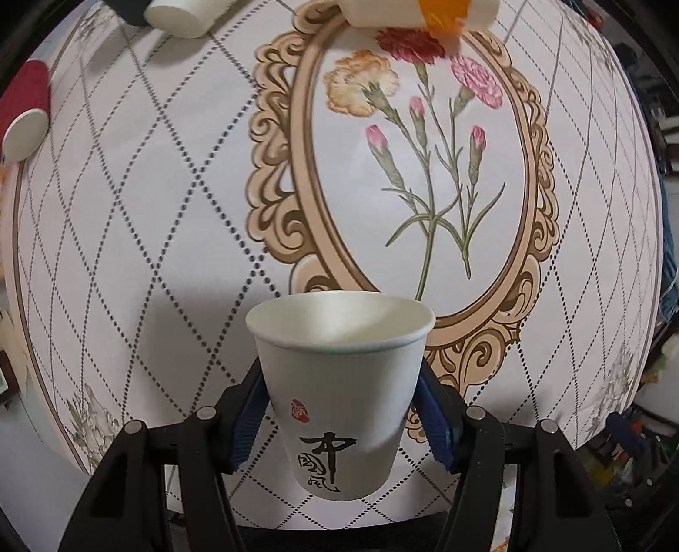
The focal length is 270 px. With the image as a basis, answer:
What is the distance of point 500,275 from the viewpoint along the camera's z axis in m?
0.151

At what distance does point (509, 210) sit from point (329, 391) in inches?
6.15

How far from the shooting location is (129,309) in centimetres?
13.8

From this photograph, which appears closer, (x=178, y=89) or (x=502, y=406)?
(x=178, y=89)

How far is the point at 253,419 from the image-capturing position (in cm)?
8.0

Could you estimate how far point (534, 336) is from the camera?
6.26 inches

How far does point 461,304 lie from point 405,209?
67mm

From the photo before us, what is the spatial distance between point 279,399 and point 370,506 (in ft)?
0.637

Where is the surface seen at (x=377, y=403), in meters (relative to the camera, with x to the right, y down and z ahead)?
(0.012, 0.039, 0.076)

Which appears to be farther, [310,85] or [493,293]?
[493,293]

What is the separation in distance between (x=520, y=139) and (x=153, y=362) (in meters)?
0.301

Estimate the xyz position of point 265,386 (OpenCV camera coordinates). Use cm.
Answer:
(-2.9, 4.3, 9.6)

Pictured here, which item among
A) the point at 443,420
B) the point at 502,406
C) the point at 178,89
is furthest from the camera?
the point at 502,406

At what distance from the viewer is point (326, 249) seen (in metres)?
0.142

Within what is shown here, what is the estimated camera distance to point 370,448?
8.1cm

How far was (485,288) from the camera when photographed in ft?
0.496

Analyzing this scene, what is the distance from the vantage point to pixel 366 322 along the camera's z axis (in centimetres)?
12.8

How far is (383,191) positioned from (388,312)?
65mm

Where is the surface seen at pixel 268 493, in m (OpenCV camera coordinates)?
(-0.061, 0.182, 0.164)

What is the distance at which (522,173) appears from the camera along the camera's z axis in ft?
0.468

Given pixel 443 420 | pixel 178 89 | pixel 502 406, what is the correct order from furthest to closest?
pixel 502 406 → pixel 178 89 → pixel 443 420

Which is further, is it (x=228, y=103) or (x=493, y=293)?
(x=493, y=293)

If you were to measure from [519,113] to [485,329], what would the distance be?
16.2cm
